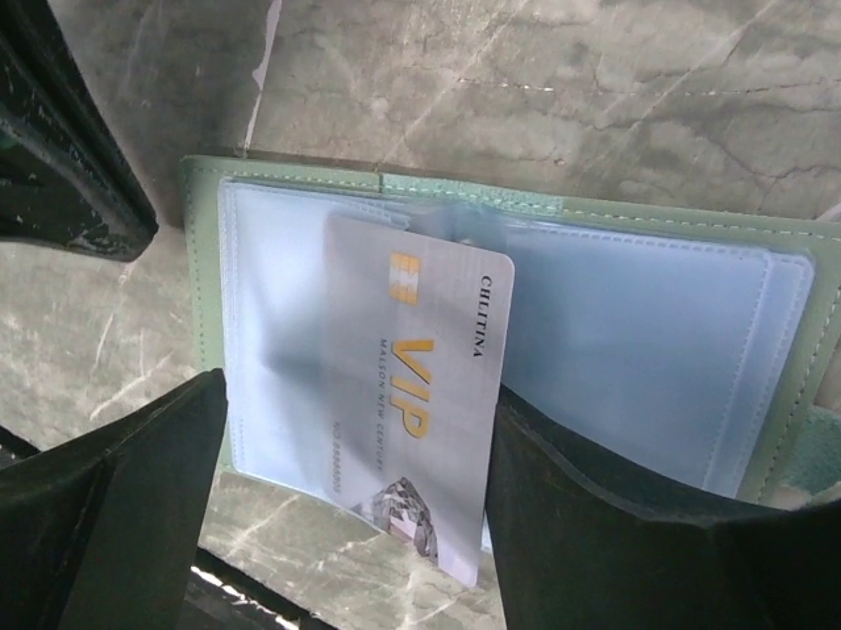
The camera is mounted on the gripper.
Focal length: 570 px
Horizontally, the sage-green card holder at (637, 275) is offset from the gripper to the right.
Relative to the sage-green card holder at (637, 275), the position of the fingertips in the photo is lower.
